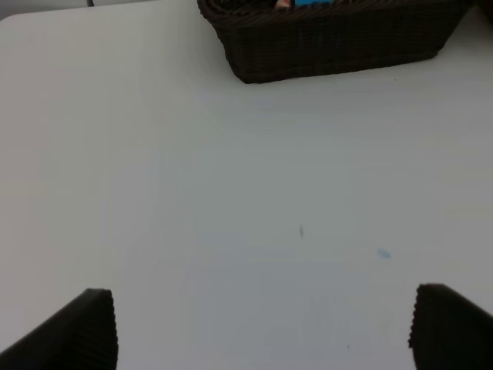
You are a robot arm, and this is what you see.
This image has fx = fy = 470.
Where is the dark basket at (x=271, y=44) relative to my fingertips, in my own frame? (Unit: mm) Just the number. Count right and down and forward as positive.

[19, -26, 364]

